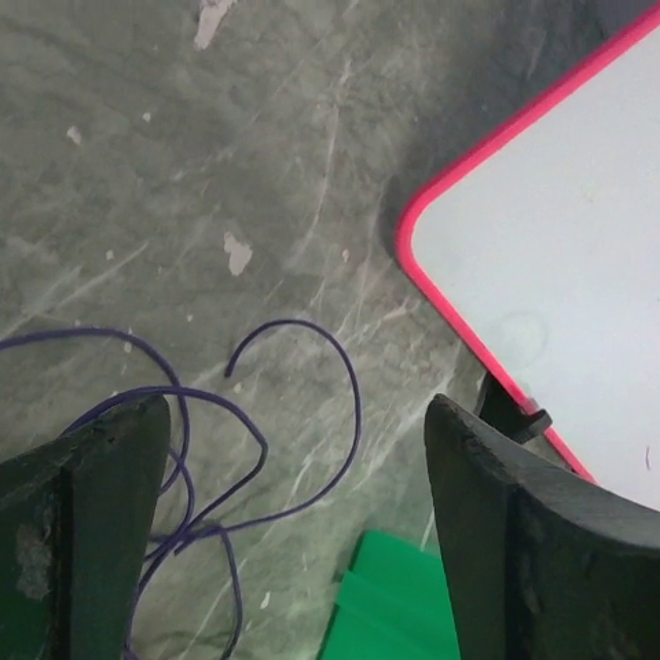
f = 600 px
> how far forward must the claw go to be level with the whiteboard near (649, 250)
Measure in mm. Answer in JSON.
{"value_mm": 117}
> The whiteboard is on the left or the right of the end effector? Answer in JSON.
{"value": "right"}
